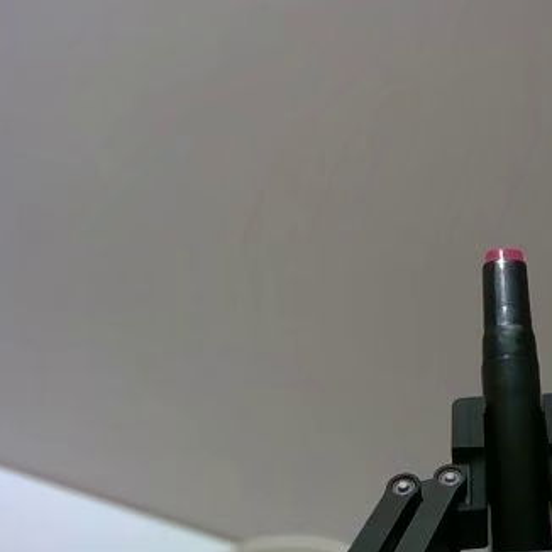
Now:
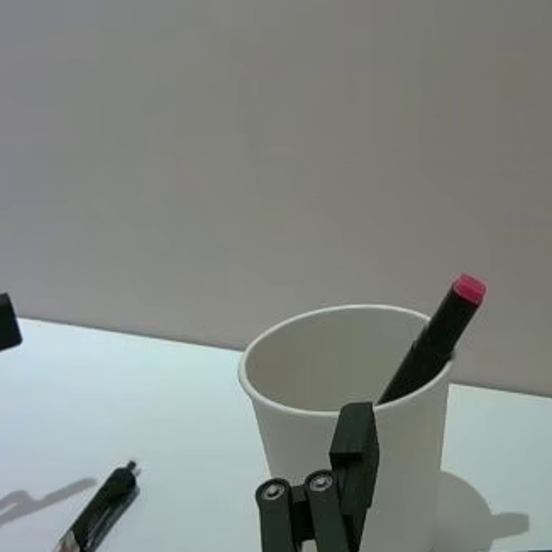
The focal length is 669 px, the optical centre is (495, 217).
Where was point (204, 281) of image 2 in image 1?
[160, 434]
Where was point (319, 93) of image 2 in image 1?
[308, 269]
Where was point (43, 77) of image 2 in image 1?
[41, 207]
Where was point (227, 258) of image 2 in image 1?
[189, 415]
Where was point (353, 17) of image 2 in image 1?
[353, 203]
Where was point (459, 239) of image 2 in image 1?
[430, 437]
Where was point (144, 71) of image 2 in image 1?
[141, 219]
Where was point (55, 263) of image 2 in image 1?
[12, 389]
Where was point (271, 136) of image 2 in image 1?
[254, 302]
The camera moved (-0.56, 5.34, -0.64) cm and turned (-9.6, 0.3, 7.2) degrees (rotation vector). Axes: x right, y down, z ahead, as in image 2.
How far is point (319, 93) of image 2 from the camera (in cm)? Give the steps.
Same point in image 1: (308, 269)
Lens distortion: small
With the camera's turn undone = (308, 269) rotated by (9.6, -0.3, -7.2) degrees = (306, 180)
Shift in y = 180 - 93 = 87 px
Pixels from centre = 180 - 217 = -37 px
Depth = (focal length * move down - pixels from centre * move ahead) / shift = (669 * 5.34 - (-37) * (-0.64)) / 87 = (3572.46 - 23.68) / 87 = 3548.78 / 87 = 40.8 cm
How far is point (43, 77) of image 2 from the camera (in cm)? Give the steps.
Same point in image 1: (41, 207)
Lens distortion: too large to triangulate
Depth by eye ≈ 44.7 cm
